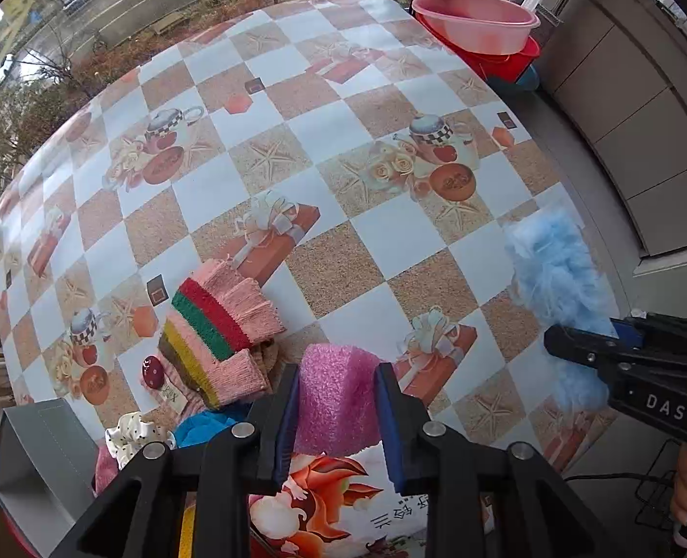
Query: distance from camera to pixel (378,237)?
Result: 25.8 cm
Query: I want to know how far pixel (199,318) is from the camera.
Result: 20.5 cm
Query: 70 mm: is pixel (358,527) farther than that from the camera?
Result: yes
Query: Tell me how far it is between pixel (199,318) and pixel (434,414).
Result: 21.1 cm
